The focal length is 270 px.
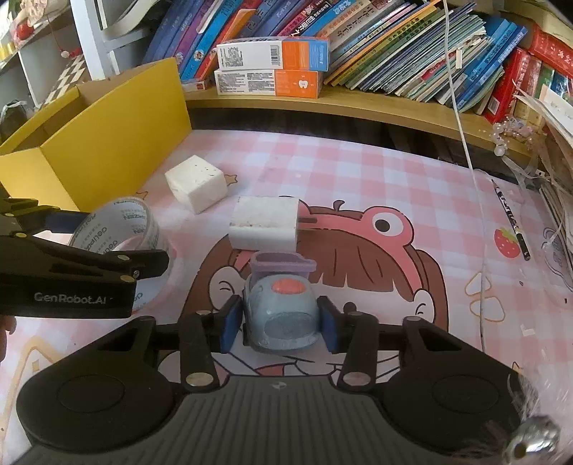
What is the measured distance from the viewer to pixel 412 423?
0.039 metres

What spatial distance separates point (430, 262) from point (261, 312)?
0.513 ft

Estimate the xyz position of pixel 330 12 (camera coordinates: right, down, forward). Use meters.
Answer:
(0.068, -0.295, 0.251)

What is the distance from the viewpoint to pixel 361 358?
0.064 meters

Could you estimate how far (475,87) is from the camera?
0.865 ft

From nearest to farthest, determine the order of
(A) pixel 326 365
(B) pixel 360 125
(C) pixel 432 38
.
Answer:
(A) pixel 326 365, (C) pixel 432 38, (B) pixel 360 125

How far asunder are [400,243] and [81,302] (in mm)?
223

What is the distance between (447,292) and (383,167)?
15.8 cm

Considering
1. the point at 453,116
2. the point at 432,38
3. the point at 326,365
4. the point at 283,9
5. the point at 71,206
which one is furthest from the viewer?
the point at 453,116

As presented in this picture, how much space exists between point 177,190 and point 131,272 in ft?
0.404

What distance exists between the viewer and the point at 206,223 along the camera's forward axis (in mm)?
236

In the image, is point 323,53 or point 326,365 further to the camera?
point 323,53

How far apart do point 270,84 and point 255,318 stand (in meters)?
0.309

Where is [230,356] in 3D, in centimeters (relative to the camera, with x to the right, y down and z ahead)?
(-3.1, 7.7, 16.1)

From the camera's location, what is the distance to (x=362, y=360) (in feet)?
0.208

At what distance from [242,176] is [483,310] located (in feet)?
0.862

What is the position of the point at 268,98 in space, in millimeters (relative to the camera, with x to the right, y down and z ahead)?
(-14, -186, 321)

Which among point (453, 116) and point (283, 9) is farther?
point (453, 116)

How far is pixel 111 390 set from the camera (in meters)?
0.045

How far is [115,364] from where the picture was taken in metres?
0.054

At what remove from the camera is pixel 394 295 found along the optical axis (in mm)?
181

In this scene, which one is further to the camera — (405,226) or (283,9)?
(283,9)

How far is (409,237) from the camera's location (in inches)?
8.39
